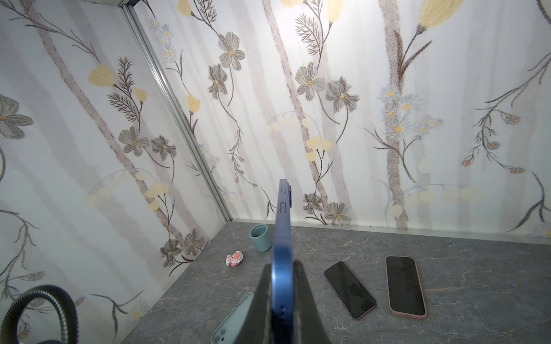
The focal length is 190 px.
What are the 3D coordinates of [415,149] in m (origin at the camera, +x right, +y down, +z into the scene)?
(0.385, -0.042, 0.566)

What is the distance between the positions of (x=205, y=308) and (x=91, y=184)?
1.710 feet

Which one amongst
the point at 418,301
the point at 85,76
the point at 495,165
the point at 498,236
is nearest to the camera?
the point at 418,301

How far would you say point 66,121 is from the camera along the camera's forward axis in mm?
580

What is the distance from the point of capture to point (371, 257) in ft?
1.95

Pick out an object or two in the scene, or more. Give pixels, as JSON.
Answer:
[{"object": "blue-edged phone", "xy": [282, 226]}]

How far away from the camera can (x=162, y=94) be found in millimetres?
821

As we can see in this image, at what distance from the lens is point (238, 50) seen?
0.65 metres

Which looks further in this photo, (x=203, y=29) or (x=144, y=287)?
(x=144, y=287)

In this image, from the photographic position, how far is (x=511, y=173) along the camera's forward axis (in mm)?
495

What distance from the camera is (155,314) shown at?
0.67 metres

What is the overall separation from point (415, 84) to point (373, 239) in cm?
45.5

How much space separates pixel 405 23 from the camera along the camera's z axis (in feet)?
1.51

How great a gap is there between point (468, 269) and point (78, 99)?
118.9 centimetres

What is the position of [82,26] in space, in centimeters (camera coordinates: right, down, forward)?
(-64.1, -41.3, 62.0)

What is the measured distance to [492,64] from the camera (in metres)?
0.43

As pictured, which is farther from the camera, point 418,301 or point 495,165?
point 495,165

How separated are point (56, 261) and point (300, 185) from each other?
0.77 m
